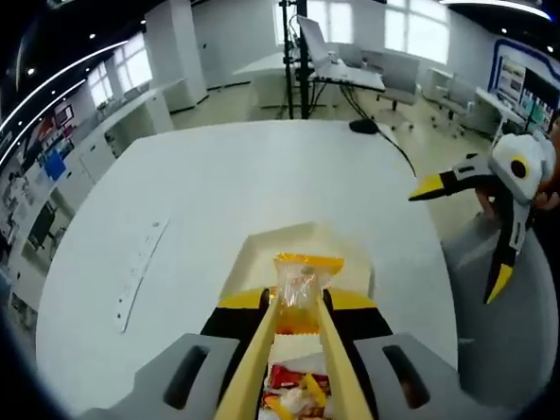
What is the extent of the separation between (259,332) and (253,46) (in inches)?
185.19

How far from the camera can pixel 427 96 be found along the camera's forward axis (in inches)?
110.90

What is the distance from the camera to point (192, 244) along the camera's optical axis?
36.5cm

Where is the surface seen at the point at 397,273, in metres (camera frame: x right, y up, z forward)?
(0.191, -0.107, 0.275)

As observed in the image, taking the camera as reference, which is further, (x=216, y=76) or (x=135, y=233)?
(x=216, y=76)

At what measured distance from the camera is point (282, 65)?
168.1 centimetres

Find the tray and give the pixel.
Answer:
(259,255)

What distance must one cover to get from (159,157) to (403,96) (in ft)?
8.288

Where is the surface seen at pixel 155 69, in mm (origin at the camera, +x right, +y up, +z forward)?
(-2656, 2848, 2762)

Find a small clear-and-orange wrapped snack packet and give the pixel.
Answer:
(303, 290)

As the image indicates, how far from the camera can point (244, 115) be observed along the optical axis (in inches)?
103.25

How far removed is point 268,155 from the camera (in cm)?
52.8

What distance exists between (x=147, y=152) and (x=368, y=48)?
4398mm

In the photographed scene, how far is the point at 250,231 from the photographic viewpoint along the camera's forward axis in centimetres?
37.1

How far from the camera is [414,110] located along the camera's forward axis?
2441 millimetres

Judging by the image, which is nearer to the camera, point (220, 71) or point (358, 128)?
point (358, 128)

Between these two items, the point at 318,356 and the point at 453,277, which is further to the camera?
the point at 453,277

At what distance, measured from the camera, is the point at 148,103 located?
2.001m

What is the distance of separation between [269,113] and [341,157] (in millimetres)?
2397
